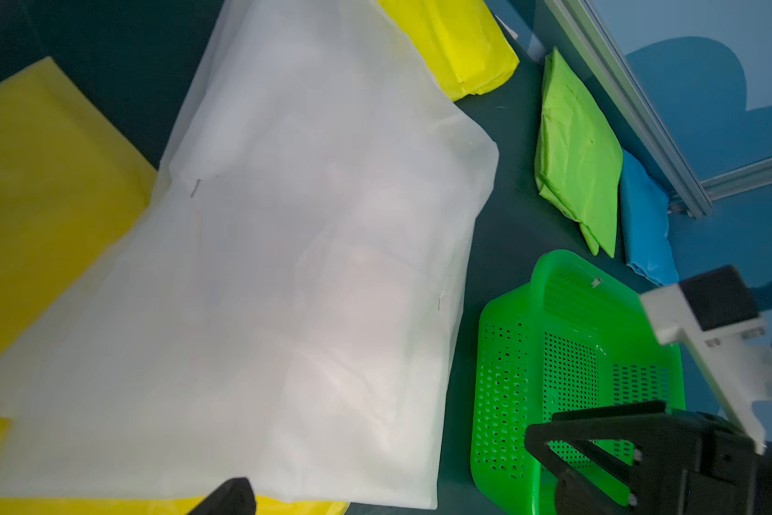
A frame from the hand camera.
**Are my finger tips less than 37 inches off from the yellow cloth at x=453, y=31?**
yes

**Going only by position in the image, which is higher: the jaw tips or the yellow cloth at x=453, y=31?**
the yellow cloth at x=453, y=31

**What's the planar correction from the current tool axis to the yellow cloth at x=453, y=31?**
right 50 millimeters / up 167 millimeters

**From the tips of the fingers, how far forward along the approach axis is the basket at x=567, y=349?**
291 millimeters

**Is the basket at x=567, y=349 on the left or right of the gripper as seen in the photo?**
right

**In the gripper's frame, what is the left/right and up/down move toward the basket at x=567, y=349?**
right 226 millimeters / down 181 millimeters

